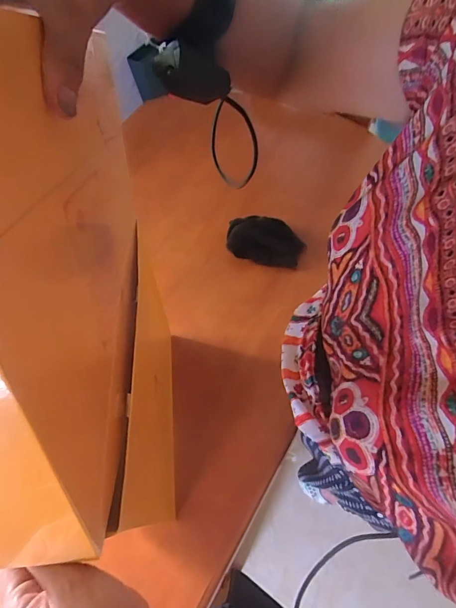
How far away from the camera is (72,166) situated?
23.0 cm

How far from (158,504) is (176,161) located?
28.21 inches

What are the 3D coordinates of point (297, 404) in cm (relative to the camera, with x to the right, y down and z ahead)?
(7.9, 11.4, 41.0)

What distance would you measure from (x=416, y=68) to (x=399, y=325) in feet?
0.621

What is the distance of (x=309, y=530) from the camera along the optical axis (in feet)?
3.844

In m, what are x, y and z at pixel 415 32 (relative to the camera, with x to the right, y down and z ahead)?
(0.131, -0.190, 0.253)

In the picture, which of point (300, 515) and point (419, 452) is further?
point (300, 515)

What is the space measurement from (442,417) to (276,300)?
1.632 feet

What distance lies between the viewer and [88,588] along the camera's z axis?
0.236 metres

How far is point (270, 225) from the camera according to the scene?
2.310ft

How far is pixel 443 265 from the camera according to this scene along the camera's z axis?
237 mm

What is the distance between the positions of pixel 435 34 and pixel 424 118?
5.1 cm

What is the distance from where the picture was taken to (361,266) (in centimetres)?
30.8

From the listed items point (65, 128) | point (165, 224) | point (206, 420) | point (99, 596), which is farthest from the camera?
point (165, 224)

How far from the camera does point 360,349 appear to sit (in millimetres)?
297

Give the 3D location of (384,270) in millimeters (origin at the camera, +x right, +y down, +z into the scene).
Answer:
(125, -27, 289)

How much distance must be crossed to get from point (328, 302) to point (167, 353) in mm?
404

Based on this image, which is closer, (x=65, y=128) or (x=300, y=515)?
(x=65, y=128)

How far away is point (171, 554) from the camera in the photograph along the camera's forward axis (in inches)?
20.74

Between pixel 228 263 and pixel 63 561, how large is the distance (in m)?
0.577

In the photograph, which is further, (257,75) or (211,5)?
(257,75)

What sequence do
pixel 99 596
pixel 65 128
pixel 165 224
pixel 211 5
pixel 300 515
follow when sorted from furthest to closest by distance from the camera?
pixel 300 515, pixel 165 224, pixel 211 5, pixel 99 596, pixel 65 128

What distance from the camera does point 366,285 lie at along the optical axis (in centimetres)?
30.5
